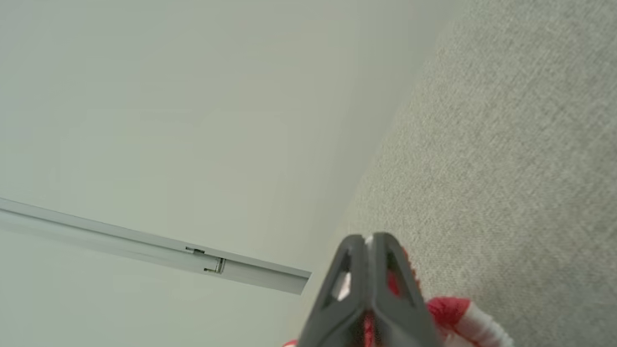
From the camera's viewpoint, the farther of the spot at pixel (411, 299) and the pale wall at pixel (69, 39) is the pale wall at pixel (69, 39).
Looking through the camera, the spot at pixel (465, 181) is about 0.158 m away.
The camera depth at the spot at pixel (74, 60) is 0.541 m.
From the viewpoint of this photo, the spot at pixel (64, 344) is 0.802 m away.
The camera is separated from the spot at pixel (222, 23) by 0.521 m.
Of the spot at pixel (541, 247) and the spot at pixel (287, 105), the lower depth value goes to the spot at pixel (541, 247).
